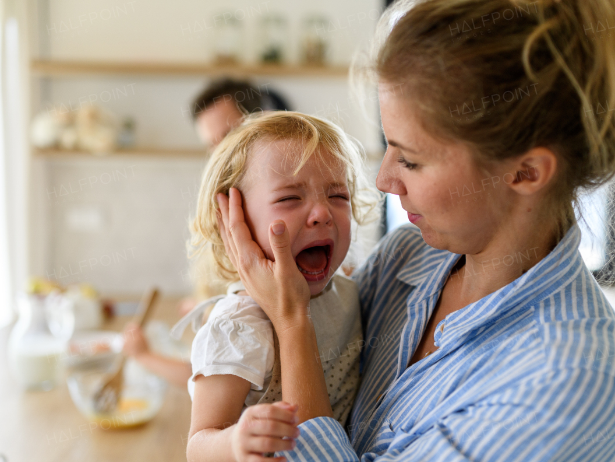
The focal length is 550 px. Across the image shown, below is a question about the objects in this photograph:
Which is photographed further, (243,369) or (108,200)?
(108,200)

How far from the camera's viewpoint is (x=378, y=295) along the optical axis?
109cm

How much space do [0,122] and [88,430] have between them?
5.87ft

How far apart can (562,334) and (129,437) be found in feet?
4.02

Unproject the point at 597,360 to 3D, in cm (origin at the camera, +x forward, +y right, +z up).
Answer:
(66, 35, -16)

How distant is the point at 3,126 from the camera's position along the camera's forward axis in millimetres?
2687

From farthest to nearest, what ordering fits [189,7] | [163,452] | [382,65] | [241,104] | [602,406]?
[189,7] → [241,104] → [163,452] → [382,65] → [602,406]

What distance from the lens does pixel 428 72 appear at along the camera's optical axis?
2.40 ft

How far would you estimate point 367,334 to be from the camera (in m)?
1.08

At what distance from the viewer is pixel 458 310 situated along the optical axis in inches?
34.2

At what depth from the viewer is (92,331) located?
2.59m

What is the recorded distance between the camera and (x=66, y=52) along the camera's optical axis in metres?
3.25

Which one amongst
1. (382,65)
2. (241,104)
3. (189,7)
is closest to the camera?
(382,65)

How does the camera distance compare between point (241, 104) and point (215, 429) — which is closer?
point (215, 429)

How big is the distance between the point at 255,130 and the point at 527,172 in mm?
498

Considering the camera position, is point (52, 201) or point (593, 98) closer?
point (593, 98)

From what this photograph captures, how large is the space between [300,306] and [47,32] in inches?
122

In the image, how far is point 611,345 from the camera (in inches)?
27.2

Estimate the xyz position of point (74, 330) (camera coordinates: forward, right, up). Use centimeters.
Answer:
(240, -101, -43)

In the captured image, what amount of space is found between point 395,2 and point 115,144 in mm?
2509

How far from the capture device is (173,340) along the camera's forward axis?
6.92ft

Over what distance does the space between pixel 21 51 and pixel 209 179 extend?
8.11ft

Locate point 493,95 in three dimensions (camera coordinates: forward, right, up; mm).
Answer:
(701, 237, 172)
